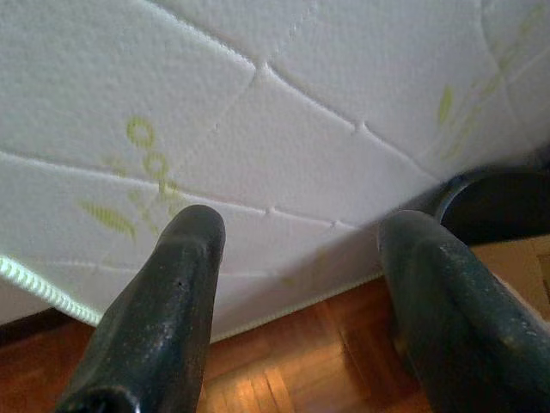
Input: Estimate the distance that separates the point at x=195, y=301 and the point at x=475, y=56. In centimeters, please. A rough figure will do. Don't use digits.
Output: Twenty-eight centimetres
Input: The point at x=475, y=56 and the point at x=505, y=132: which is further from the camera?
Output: The point at x=505, y=132
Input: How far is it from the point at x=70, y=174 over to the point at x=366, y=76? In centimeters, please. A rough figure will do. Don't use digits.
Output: Nineteen centimetres
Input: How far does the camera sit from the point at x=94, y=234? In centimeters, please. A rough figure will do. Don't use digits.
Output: Twenty-five centimetres
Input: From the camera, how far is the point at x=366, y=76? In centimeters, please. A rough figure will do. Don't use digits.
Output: Twenty-two centimetres
